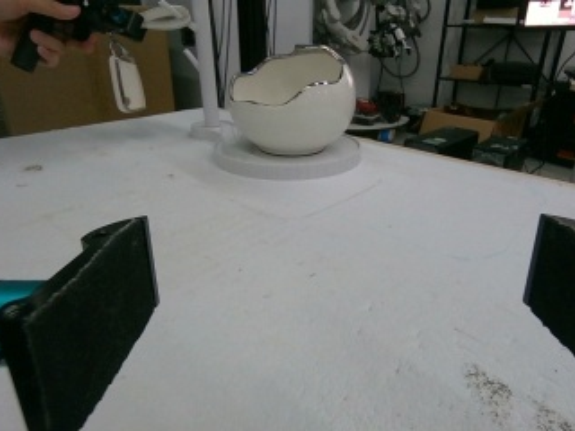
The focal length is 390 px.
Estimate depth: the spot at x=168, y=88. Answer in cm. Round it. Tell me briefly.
The spot at x=168, y=88 is at a depth of 162 centimeters.

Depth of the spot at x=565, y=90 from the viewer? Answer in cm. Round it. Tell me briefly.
The camera is separated from the spot at x=565, y=90 by 225 centimeters.

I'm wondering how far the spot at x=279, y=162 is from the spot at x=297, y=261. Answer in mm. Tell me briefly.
The spot at x=279, y=162 lies at a distance from the spot at x=297, y=261 of about 165 millimeters.

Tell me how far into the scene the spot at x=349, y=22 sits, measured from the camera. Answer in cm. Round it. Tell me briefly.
Relative to the camera, the spot at x=349, y=22 sits at a depth of 277 centimeters.

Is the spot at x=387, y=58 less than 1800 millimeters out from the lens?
No.

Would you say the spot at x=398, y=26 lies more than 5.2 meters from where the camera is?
No.

